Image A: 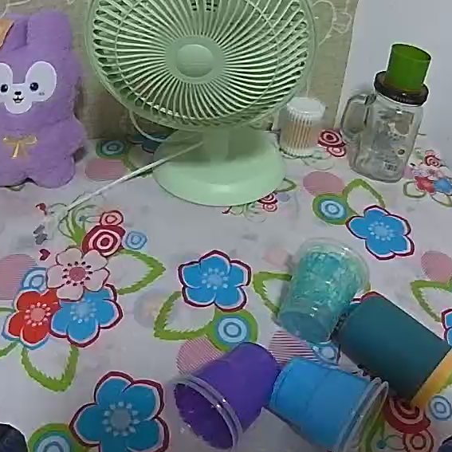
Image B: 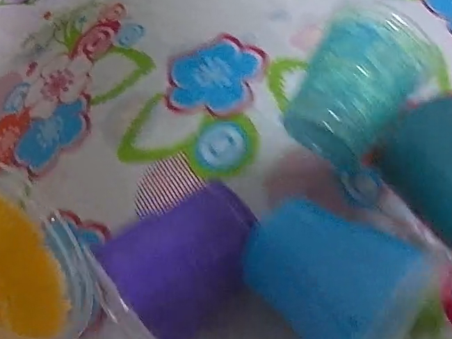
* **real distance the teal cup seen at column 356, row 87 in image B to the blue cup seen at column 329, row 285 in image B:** 10.8 cm.
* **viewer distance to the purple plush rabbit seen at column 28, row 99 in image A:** 52.3 cm.
